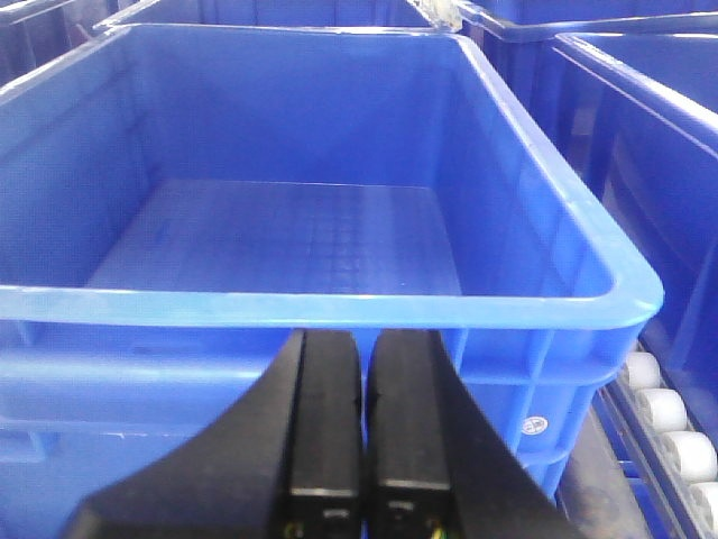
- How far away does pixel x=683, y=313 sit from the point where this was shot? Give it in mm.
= 359
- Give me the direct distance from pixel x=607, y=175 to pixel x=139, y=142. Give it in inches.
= 16.5
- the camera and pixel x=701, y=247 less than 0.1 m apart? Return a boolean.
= false
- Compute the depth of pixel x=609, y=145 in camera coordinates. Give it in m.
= 0.462
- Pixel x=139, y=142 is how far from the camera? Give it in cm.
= 52.2
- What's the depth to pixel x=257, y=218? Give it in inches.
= 20.8
